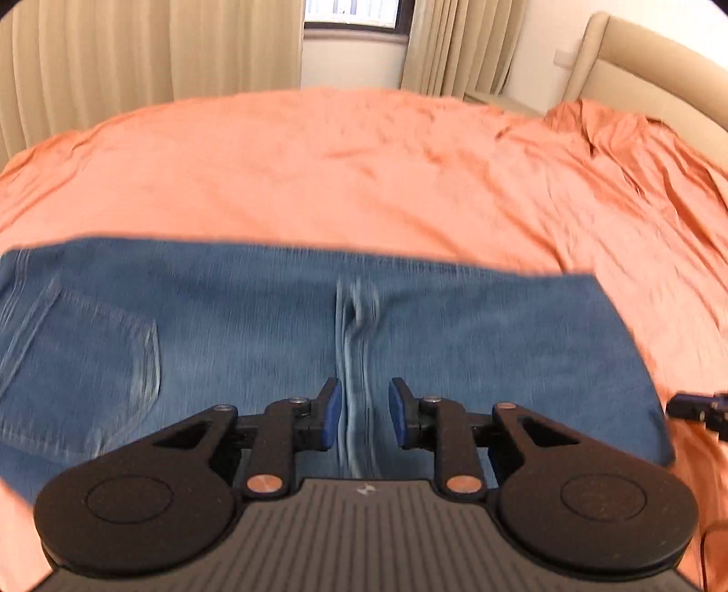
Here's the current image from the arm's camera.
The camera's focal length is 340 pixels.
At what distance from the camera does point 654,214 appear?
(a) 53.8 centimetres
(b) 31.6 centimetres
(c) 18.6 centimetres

a

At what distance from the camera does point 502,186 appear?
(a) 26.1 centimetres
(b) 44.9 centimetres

b

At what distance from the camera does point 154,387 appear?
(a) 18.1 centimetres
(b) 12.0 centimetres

a

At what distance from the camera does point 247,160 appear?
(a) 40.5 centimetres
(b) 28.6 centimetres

a

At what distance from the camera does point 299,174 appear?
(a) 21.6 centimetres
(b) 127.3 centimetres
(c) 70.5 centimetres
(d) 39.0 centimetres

d

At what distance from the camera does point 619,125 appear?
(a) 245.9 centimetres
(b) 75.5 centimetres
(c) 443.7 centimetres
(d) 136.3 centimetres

b

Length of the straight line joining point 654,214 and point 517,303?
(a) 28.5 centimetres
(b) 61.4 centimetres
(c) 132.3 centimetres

b

